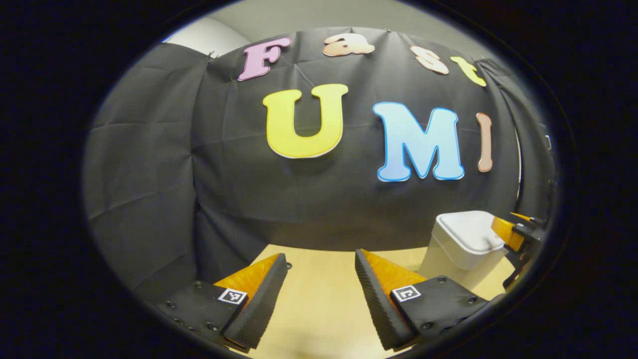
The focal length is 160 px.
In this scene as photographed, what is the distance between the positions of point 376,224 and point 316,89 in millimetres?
684

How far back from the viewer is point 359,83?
52.8 cm

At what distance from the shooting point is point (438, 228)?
0.330 metres

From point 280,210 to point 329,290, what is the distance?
1.381ft

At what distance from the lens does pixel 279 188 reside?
2.123ft

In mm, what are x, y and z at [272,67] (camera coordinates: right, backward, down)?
(-224, -548, -634)

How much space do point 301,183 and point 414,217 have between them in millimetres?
518

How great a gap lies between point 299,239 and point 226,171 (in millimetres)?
501

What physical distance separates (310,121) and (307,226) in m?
0.495

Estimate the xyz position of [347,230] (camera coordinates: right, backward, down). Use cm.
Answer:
(12.1, -64.9, 22.8)

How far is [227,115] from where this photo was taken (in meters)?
0.612

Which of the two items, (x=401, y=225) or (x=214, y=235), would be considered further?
(x=214, y=235)

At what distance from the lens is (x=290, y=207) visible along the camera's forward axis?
658 millimetres

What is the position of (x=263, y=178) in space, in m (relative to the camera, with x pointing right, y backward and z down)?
(-0.235, -0.647, -0.026)

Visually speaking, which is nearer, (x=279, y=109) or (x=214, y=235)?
(x=279, y=109)

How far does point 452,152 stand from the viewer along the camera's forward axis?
0.487 meters

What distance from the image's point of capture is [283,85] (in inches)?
22.14

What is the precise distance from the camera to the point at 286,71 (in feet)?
1.793

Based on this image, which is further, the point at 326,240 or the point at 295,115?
the point at 326,240

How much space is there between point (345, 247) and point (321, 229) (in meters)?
0.151

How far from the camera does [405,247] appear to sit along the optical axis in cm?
63.0
